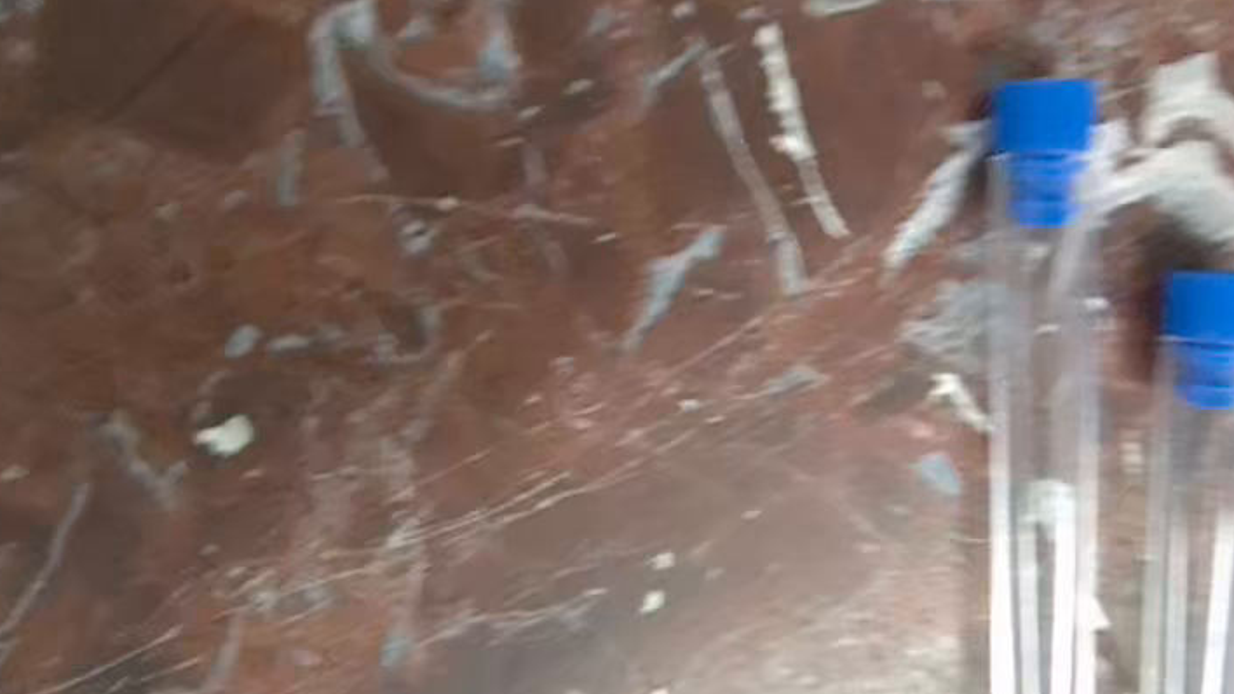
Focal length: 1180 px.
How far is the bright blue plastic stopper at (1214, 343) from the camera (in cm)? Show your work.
Actual size ≈ 2.0 cm
Endpoints: (1214, 272), (1214, 410)
Size in the image = 410 - 272 = 138 px
Depth = focal length · actual size / size in the image = 1180 · 2.0 / 138 = 17.1 cm
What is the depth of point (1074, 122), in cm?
17.4
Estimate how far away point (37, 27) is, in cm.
15.3
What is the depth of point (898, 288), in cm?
18.6
